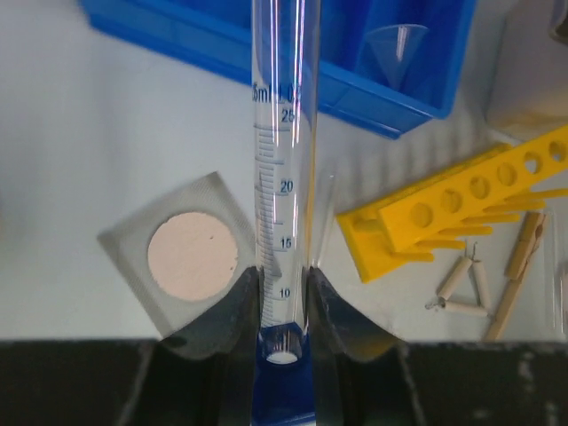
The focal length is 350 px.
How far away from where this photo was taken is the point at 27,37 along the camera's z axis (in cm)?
31.6

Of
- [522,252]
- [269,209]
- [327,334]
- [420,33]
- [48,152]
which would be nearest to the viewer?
[327,334]

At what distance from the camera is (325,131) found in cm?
37.0

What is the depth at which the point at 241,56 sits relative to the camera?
303mm

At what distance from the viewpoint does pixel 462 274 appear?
387mm

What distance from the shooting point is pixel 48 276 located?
0.31 metres

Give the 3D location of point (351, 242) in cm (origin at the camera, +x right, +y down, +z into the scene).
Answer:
(6.7, 2.8, 36.2)

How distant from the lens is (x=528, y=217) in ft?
1.36

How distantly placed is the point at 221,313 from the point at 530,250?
43.3cm

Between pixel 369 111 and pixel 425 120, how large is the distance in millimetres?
52

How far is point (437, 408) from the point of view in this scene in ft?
0.11

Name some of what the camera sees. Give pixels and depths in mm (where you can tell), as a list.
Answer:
- blue divided bin (177, 44): 308 mm
- gauze square (191, 253): 334 mm
- clear graduated cylinder (282, 177)

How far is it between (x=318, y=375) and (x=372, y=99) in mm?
260

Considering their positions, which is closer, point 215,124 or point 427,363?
point 427,363

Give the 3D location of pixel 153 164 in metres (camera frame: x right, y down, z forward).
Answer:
(-0.129, -0.049, 0.332)

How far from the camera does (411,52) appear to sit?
0.36 metres

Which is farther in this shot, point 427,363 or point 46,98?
point 46,98

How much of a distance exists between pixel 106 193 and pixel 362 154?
26.1 centimetres
